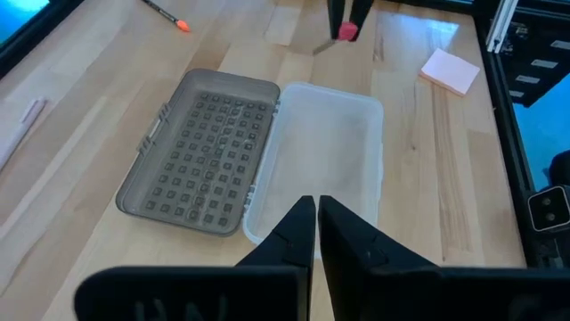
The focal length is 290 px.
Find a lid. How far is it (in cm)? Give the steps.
Location: (204, 153)
Endpoints: (149, 131), (257, 166)
Apparent size = sqrt((257 - 149)^2 + (166 - 131)^2) = 114 px
Real size ≈ 13.6 cm
Depth = focal length * real size / apparent size = 290 * 13.6 / 114 = 34.6 cm
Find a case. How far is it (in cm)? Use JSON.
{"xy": [322, 153], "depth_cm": 37.6}
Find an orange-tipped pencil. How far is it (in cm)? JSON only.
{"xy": [167, 14], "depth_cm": 50.3}
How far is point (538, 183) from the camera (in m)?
0.385
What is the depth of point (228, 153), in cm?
35.7
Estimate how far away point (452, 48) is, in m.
0.514
